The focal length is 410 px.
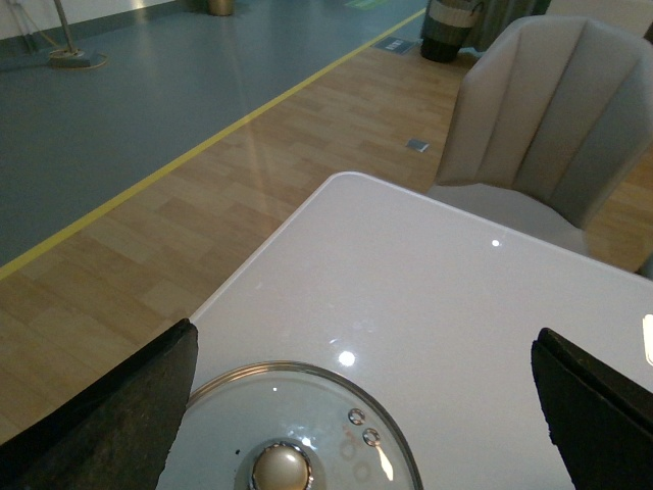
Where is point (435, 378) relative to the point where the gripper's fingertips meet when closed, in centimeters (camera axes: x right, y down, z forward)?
(10.7, 11.4, 32.9)

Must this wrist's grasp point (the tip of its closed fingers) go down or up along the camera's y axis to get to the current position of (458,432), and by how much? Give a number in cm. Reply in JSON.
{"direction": "down", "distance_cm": 15.3}

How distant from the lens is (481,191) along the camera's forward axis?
125.1cm

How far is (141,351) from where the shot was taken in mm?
85

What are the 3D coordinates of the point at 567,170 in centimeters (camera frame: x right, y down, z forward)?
(68.8, -22.6, 114.7)

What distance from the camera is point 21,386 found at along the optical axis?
1.143 meters

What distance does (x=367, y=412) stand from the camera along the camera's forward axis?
393mm

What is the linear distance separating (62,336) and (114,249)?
0.395m

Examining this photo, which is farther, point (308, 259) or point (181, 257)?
point (181, 257)

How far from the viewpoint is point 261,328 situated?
459 mm

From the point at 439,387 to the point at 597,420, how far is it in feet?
1.205

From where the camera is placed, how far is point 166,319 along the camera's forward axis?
135.5cm

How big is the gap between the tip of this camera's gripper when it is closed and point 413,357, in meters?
0.369

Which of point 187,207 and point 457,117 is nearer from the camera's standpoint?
point 457,117

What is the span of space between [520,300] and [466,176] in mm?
821

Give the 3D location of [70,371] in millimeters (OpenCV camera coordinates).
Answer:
(-751, 355, 1190)

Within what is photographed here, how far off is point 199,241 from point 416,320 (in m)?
1.306

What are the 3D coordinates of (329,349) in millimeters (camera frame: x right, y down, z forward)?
(4, 108, 445)

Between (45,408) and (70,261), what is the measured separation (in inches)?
22.50

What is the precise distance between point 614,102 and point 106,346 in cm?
157.7

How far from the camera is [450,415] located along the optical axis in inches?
15.71

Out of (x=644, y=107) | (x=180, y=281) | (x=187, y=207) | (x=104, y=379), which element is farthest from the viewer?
(x=187, y=207)

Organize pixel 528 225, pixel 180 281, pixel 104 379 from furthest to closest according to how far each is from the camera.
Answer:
pixel 180 281 > pixel 528 225 > pixel 104 379

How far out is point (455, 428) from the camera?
391 mm

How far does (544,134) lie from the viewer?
3.780ft

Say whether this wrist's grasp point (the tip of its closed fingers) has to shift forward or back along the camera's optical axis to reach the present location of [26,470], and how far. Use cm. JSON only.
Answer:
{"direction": "back", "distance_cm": 4.6}

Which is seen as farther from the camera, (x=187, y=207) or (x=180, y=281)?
(x=187, y=207)
